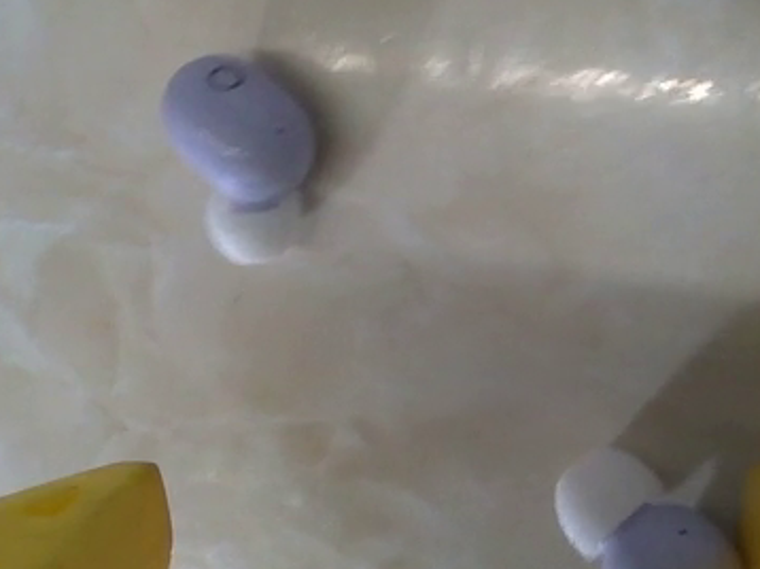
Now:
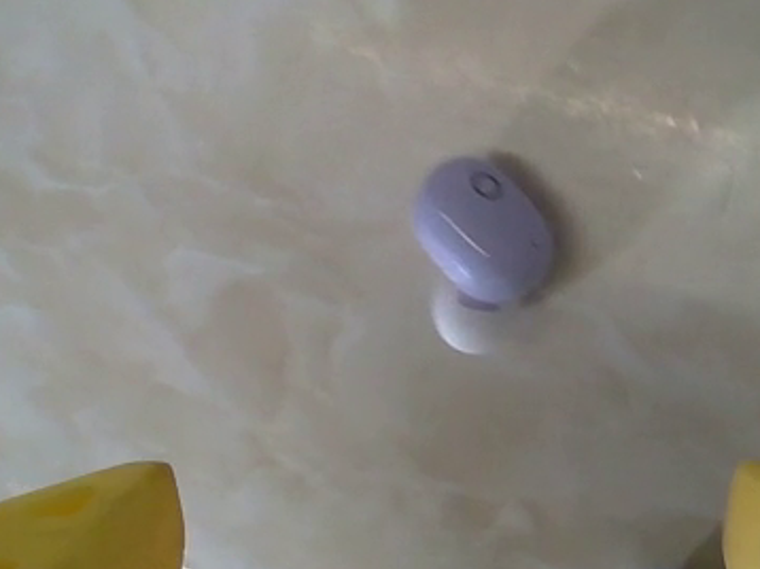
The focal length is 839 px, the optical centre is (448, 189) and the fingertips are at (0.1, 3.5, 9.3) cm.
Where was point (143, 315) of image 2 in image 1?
out of view
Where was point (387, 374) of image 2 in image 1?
[202, 310]
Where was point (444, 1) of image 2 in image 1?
out of view
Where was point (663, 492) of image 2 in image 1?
[478, 383]
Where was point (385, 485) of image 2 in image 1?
[223, 429]
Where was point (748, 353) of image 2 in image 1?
[527, 215]
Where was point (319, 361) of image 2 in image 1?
[142, 311]
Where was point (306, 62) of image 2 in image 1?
out of view
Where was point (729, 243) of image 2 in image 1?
[486, 97]
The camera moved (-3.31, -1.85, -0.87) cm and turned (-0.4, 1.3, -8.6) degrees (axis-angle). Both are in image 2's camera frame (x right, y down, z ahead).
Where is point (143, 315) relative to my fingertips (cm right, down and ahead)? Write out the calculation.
In image 1: out of view, so can't triangulate
Estimated depth ~ 16.0 cm
Right of the camera = (x - centre x) * depth / focal length = (143 - 448) * 16.0 / 839 = -5.8 cm
Down from the camera = (y - centre y) * depth / focal length = (315 - 189) * 16.0 / 839 = 2.4 cm
Offset = (right, down, depth) - fingertips = (-5.8, 2.4, 16.0) - (0.1, 3.5, 9.3) = (-5.9, -1.1, 6.7) cm
If I closed now, would that point be between the fingertips? no
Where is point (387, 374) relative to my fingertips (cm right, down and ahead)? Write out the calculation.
In image 1: (202, 310)
Lens distortion: small
Without the rotation = (202, 310) rotated by (0.4, -1.3, 8.6) degrees = (166, 265)
Shift in x = 166 - 387 = -221 px
Pixels from centre = 166 - 448 = -282 px
Depth = (focal length * move right - pixels from centre * move ahead) / shift = (839 * (-3.31) - (-282) * (-0.87)) / (-221) = (-2777.09 - 245.34) / (-221) = -3022.43 / (-221) = 13.7 cm
Right of the camera = (x - centre x) * depth / focal length = (387 - 448) * 13.7 / 839 = -1.0 cm
Down from the camera = (y - centre y) * depth / focal length = (374 - 189) * 13.7 / 839 = 3.0 cm
Offset = (right, down, depth) - fingertips = (-1.0, 3.0, 13.7) - (0.1, 3.5, 9.3) = (-1.1, -0.5, 4.4) cm
If I closed now, would that point be between the fingertips? no
